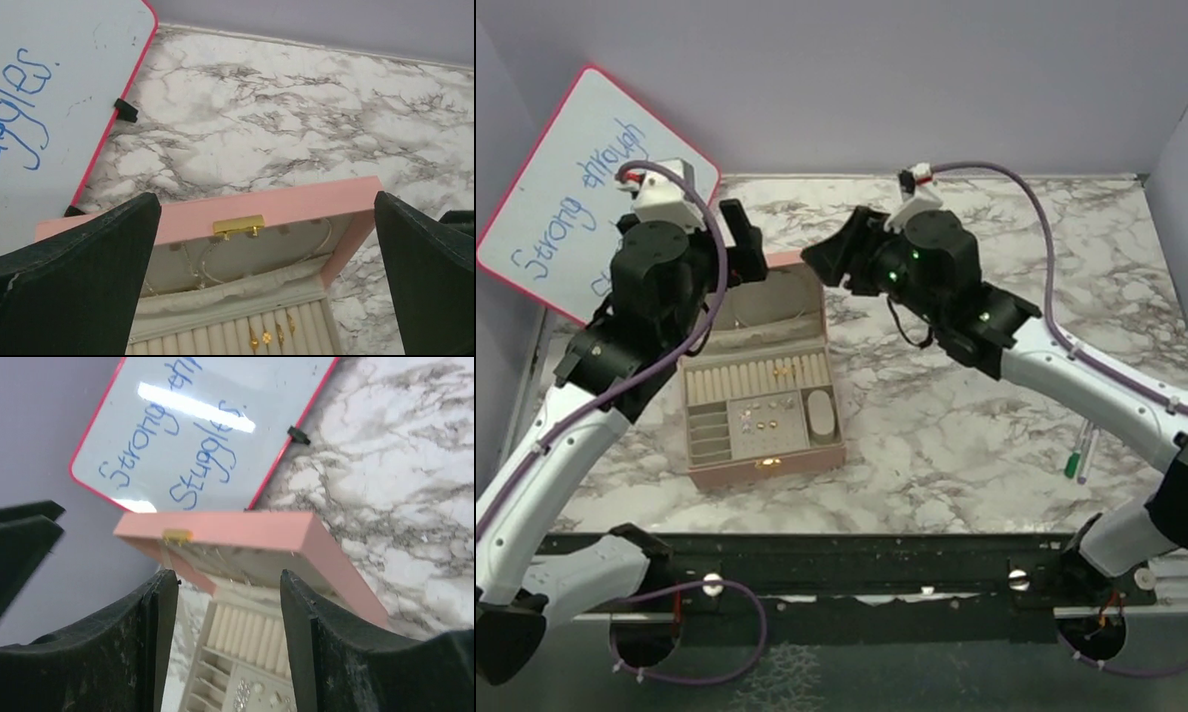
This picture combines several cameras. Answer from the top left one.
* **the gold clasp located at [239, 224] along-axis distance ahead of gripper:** 3.7 centimeters
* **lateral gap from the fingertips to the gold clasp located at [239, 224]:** 2.1 centimeters left
